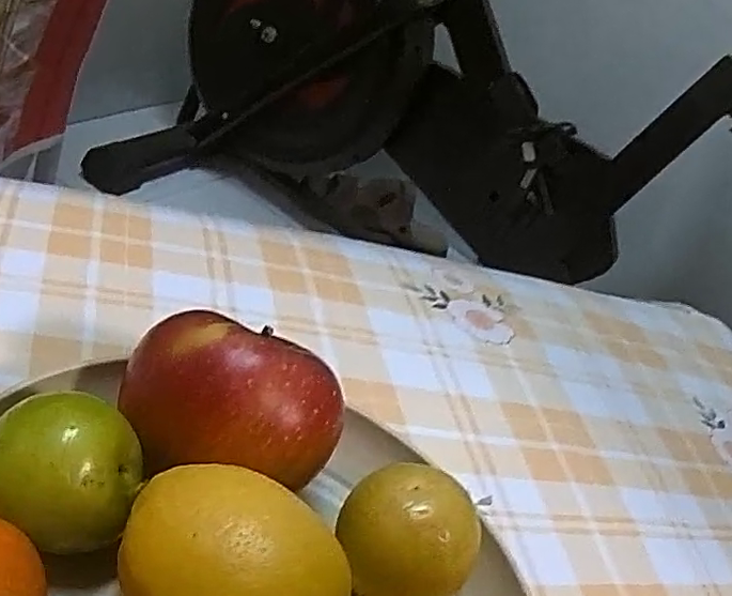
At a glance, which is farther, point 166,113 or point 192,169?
point 166,113

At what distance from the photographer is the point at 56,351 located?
28.7cm

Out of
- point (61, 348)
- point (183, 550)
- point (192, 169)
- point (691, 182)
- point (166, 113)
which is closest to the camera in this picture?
point (183, 550)

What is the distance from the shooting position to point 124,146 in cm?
132.9

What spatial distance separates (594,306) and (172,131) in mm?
1089

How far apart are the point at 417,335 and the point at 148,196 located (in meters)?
1.025

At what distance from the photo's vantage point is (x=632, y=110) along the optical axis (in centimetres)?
132.3

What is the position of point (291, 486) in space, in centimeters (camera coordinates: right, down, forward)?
(-2.2, 5.4, 22.8)

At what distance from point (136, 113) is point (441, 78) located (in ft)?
2.078

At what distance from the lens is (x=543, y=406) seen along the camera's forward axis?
1.267 ft

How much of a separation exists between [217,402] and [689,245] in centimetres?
129.0

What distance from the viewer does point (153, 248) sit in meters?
0.365

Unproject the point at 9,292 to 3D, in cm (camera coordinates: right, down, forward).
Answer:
(-14.4, -0.7, 30.2)

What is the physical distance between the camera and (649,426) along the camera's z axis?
1.356ft

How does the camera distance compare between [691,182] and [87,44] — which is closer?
[87,44]

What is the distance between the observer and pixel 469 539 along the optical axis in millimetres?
236

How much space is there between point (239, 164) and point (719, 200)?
850 millimetres

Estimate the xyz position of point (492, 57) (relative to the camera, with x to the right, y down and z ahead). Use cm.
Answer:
(18.0, -36.3, 114.6)

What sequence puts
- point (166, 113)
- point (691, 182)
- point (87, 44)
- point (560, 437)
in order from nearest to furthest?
point (560, 437)
point (87, 44)
point (691, 182)
point (166, 113)

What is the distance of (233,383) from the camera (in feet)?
0.724

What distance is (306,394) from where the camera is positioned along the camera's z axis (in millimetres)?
231

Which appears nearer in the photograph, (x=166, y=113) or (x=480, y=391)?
(x=480, y=391)

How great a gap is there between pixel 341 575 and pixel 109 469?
6.8 centimetres
